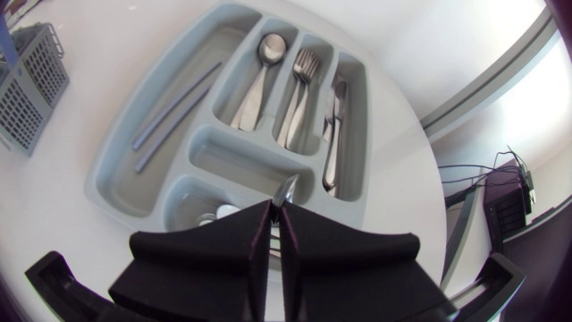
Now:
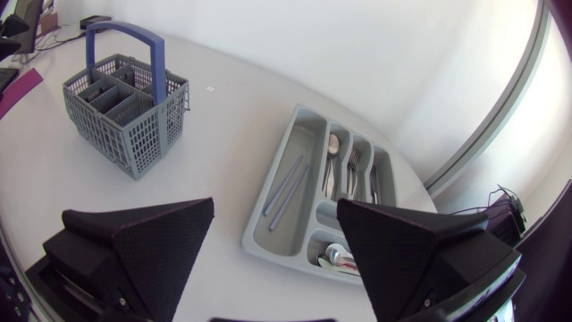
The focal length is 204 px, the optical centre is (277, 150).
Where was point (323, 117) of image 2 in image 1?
[258, 11]
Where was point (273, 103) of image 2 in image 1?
[206, 7]
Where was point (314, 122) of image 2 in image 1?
[247, 21]
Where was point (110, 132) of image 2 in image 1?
out of view
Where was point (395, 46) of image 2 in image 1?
out of view
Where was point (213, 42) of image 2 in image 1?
out of view
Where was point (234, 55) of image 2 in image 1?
out of view
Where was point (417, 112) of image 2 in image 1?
[415, 29]
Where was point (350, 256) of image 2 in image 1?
hidden
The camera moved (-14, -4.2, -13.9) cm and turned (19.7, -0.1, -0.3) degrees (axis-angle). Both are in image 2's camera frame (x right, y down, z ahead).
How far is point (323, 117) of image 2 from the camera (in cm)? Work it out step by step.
Match in image 1: (258, 11)
Lens distortion: too large to triangulate
Depth by eye ~ 48.0 cm
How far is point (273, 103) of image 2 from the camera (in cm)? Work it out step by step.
Match in image 1: (206, 7)
Lens distortion: too large to triangulate
Depth by eye ~ 56.2 cm
